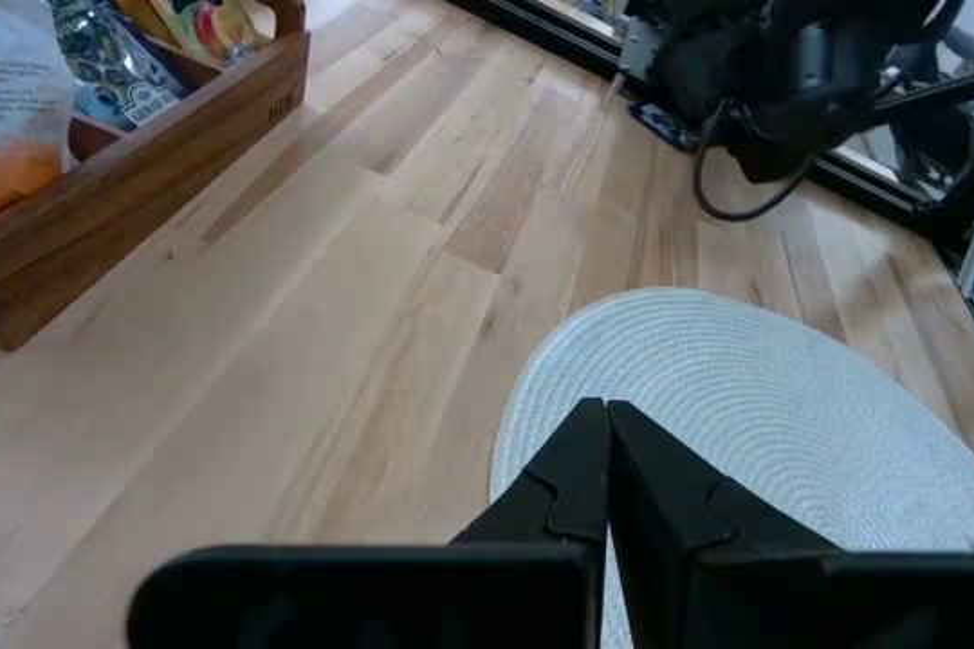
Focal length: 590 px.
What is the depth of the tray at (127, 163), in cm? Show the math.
Actual size ~ 4.9 cm
Edge pixels: (101, 124), (176, 211)
Size in pixels = sqrt((176 - 101)**2 + (211 - 124)**2) = 115 px
Depth = focal length * actual size / size in pixels = 590 * 4.9 / 115 = 25.1 cm
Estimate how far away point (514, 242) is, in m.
0.37
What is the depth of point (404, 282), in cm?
31.2
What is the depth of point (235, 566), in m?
0.03
